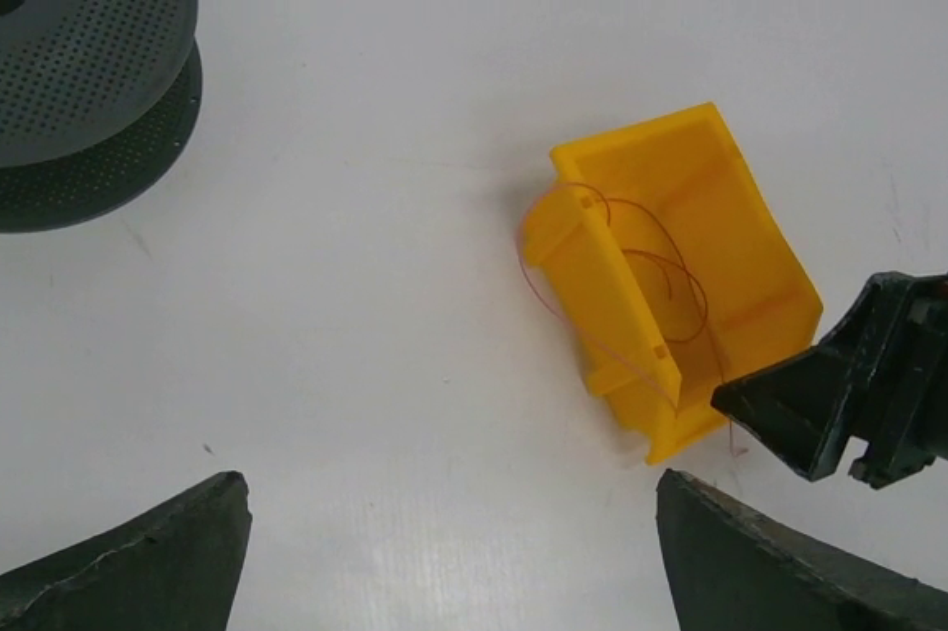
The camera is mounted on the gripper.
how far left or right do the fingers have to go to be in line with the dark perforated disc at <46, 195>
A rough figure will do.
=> 217 millimeters left
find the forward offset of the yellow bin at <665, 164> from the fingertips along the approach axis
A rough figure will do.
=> 323 millimeters
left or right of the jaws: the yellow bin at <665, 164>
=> right
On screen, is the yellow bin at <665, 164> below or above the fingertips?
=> above
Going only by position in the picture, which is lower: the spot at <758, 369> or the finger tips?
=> the finger tips
